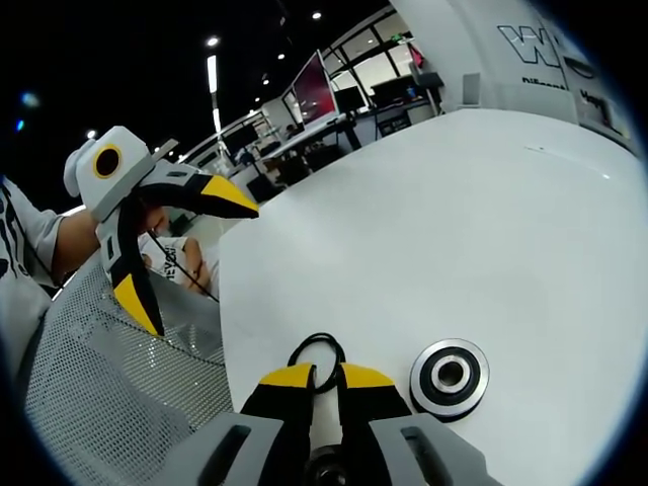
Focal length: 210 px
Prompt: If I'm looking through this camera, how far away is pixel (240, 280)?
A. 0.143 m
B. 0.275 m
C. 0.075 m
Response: B.

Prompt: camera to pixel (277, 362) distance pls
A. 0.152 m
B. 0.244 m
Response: A.

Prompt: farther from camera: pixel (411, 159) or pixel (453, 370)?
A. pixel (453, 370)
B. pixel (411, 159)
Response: B.

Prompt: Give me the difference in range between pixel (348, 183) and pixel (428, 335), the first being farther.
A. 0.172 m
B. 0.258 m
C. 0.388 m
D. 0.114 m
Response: B.

